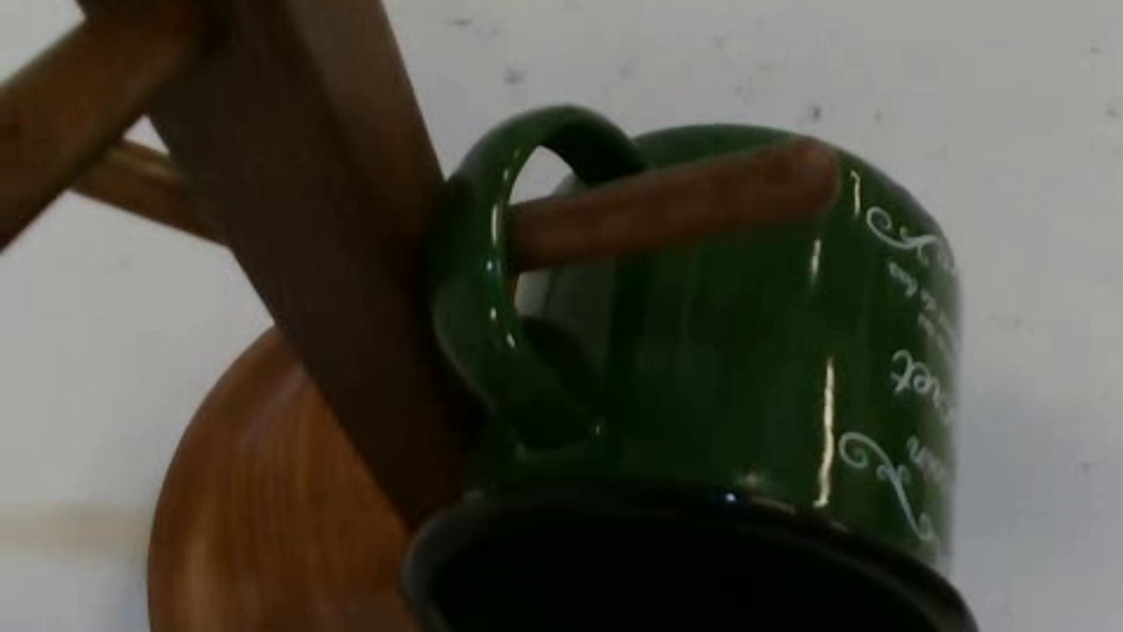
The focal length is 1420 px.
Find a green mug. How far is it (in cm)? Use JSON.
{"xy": [713, 466], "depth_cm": 19.4}
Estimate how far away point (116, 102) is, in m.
0.132
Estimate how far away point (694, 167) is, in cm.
18.5
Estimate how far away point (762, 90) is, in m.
0.392
